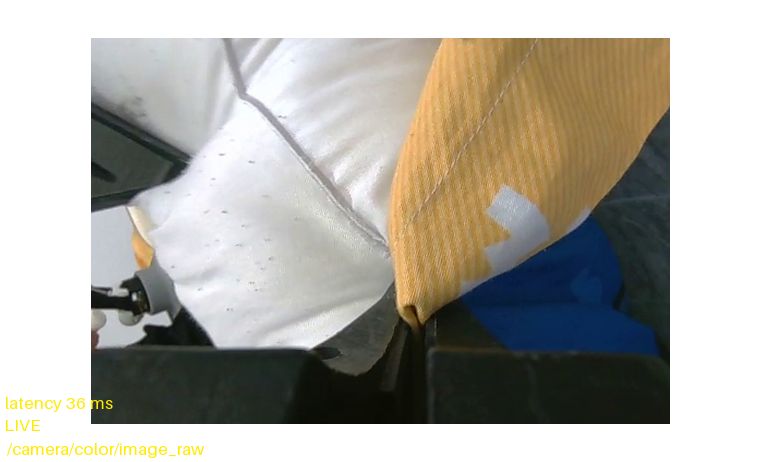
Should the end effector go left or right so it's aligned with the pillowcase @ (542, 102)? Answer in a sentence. Aligning the TCP with the pillowcase @ (542, 102) requires a shift to the right.
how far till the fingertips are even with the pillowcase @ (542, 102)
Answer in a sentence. The forward distance from the fingertips along the gripper's pointing direction to the pillowcase @ (542, 102) is 1.4 centimeters.
